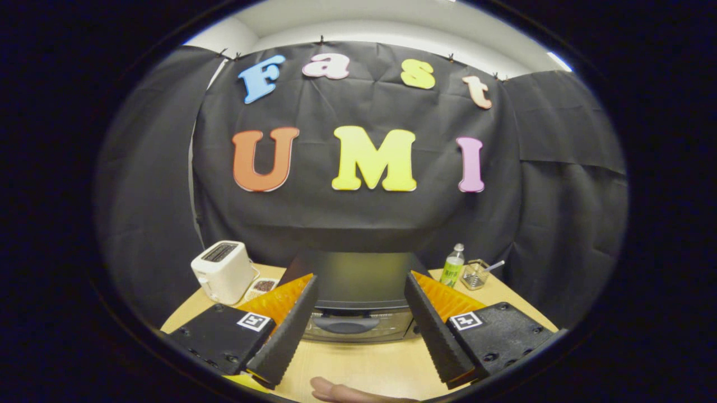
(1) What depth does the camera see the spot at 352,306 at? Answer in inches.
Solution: The estimated depth of the spot at 352,306 from the camera is 10 inches.
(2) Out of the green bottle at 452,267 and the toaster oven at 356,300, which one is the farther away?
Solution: Ranking the green bottle at 452,267 and the toaster oven at 356,300 by depth, the farther comes out as the green bottle.
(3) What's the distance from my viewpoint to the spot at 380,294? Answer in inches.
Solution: The z-distance from the camera to the spot at 380,294 is 12 inches.
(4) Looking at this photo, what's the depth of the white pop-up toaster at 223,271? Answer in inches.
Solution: The white pop-up toaster at 223,271 appears at a camera distance of 13 inches.
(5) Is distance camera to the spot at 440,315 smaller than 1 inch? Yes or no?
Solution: No.
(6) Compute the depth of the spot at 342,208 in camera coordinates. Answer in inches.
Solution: In camera coordinates, the spot at 342,208 has a depth of 27 inches.
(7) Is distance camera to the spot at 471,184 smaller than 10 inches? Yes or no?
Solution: No.
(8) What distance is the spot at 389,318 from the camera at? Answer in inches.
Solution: The z-distance from the camera to the spot at 389,318 is 10 inches.
